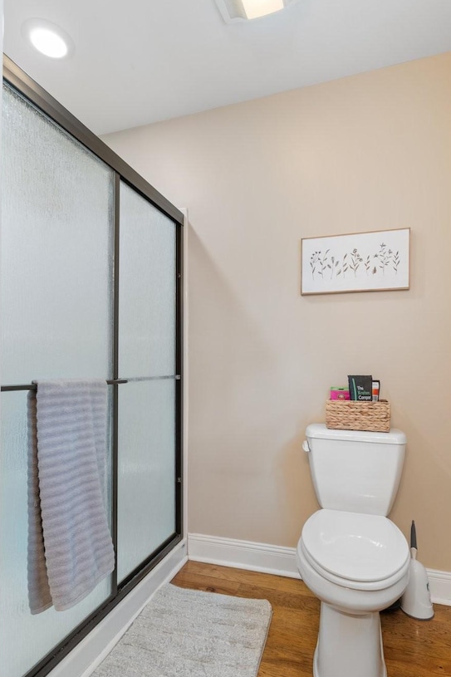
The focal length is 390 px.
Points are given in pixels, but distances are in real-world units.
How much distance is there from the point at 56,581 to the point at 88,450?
367 millimetres

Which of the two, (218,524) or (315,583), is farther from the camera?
(218,524)

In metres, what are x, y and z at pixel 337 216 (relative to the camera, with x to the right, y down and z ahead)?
(0.56, -0.61, 1.96)

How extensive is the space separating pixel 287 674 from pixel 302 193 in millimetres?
2056

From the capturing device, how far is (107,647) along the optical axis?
1.42 metres

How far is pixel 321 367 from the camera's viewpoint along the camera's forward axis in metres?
1.94

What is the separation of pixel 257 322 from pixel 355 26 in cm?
135

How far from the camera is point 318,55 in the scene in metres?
1.85

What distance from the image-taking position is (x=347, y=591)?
1.14m

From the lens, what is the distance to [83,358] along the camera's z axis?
4.58 feet

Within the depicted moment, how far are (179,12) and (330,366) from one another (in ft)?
5.41

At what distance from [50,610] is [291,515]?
3.81 ft

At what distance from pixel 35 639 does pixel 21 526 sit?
1.21 feet

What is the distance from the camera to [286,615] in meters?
1.63

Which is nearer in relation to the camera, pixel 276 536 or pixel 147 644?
pixel 147 644

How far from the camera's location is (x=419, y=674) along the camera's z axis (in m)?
1.31

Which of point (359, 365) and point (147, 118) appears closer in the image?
point (359, 365)

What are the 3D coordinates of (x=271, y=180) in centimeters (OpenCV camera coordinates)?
(24, -83, 209)

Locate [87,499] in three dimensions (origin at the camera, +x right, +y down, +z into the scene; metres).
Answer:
(-0.44, 0.52, 1.25)

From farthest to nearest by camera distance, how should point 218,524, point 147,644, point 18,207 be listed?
point 218,524 → point 147,644 → point 18,207

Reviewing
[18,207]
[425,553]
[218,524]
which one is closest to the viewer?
[18,207]

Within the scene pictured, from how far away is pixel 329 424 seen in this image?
1763mm

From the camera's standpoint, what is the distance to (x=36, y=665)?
1156 millimetres
